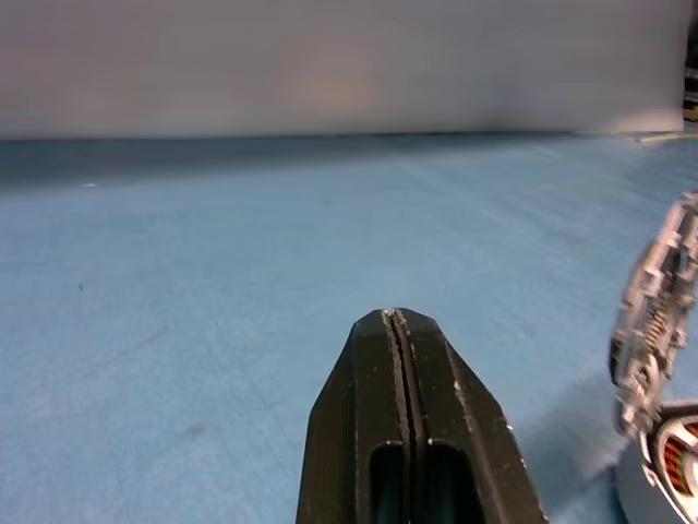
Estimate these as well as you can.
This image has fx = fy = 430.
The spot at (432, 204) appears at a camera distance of 405 mm.
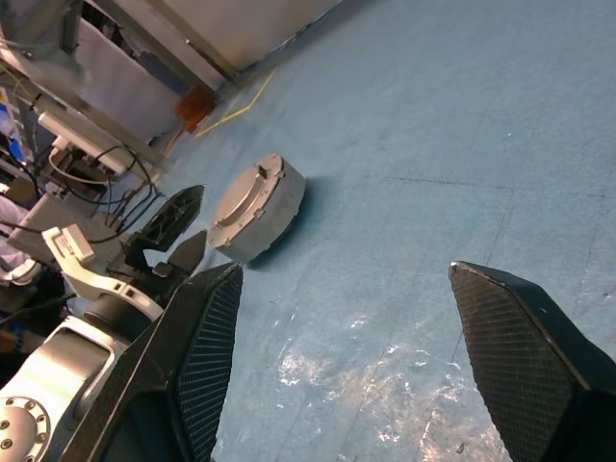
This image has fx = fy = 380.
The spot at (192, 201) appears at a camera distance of 331 mm.
